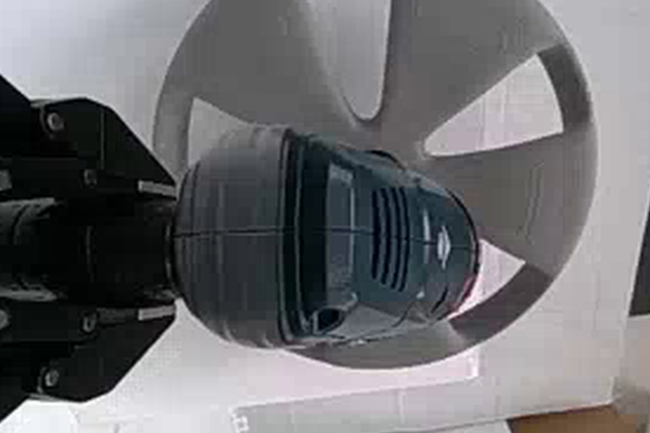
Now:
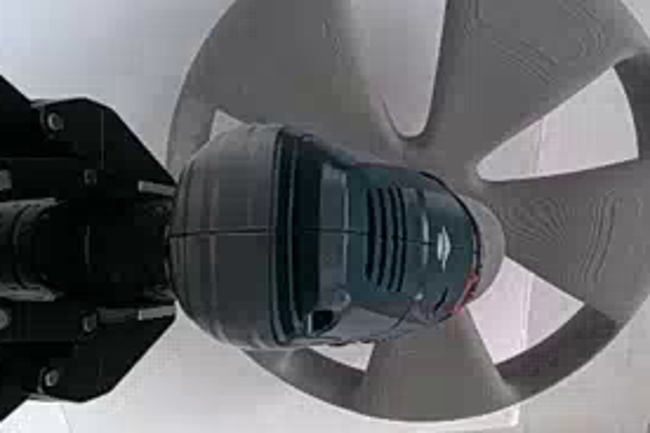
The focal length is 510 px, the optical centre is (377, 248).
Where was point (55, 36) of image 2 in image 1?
[40, 32]
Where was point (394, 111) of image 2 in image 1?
[351, 95]
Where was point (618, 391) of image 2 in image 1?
[584, 357]
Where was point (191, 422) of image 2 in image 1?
[180, 387]
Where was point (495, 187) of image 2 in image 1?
[440, 161]
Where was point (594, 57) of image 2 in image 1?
[518, 47]
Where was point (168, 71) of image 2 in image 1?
[146, 63]
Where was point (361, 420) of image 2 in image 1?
[336, 379]
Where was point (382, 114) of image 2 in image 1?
[340, 99]
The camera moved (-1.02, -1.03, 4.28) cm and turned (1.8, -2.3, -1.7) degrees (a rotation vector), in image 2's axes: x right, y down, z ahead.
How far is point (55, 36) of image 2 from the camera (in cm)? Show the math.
In image 1: (40, 32)
Lens distortion: small
Without the rotation = (40, 32) rotated by (-1.8, 2.3, 1.7) degrees = (79, 47)
Parallax in x = 79 - 55 = 24 px
Pixels from centre = 79 - 377 = -298 px
Depth = (focal length × move right - pixels from centre × move ahead) / parallax = (510 × (-1.02) - (-298) × 4.28) / 24 = (-520.2 - (-1275.44)) / 24 = 755.24 / 24 = 31.5 cm
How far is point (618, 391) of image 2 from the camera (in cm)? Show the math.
In image 1: (584, 357)
Lens distortion: small
Without the rotation = (584, 357) rotated by (-1.8, 2.3, 1.7) degrees = (606, 382)
Parallax in x = 606 - 618 = -12 px
Pixels from centre = 606 - 377 = 229 px
Depth = (focal length × move right - pixels from centre × move ahead) / parallax = (510 × (-1.02) - 229 × 4.28) / (-12) = (-520.2 - 980.12) / (-12) = -1500.32 / (-12) = 125.0 cm
